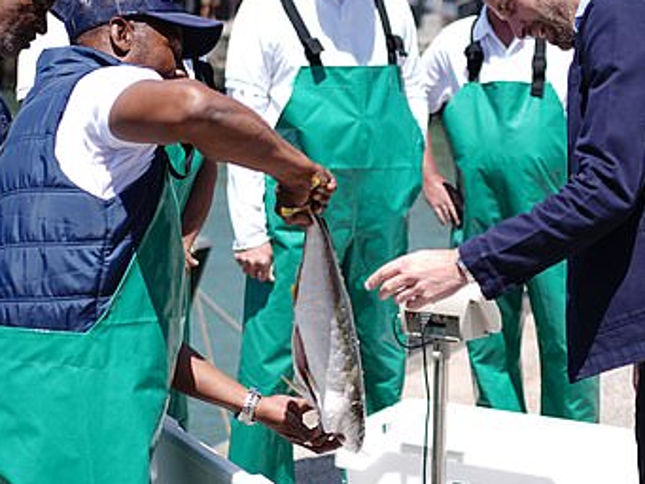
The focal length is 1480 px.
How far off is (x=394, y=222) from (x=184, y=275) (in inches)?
70.1

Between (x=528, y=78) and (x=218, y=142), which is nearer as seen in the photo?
(x=218, y=142)

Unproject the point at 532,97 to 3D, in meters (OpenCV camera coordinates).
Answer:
(0.65, -0.45, 4.62)

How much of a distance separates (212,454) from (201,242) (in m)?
4.93

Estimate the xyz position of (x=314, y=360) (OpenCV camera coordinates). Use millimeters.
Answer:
(-15, 228, 2854)

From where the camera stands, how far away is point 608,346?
2.79 m

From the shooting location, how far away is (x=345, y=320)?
2849mm

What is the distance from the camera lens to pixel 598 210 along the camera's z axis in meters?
2.68

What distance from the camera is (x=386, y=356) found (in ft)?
15.2

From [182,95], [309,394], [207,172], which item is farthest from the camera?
[207,172]

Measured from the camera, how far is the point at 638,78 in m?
2.63

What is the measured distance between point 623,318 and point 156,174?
0.90 m

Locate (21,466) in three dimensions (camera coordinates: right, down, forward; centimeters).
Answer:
(-52, 39, 254)

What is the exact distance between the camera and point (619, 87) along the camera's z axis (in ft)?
8.64

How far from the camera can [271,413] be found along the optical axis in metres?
3.06

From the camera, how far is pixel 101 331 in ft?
8.35

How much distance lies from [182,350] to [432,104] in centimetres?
207

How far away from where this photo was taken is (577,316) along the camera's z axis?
2.86m

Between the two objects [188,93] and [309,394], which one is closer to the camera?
[188,93]

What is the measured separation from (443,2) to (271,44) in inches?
1221

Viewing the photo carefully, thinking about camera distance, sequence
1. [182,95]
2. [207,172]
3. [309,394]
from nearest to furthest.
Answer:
[182,95]
[309,394]
[207,172]

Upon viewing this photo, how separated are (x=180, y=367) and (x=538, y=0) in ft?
3.35
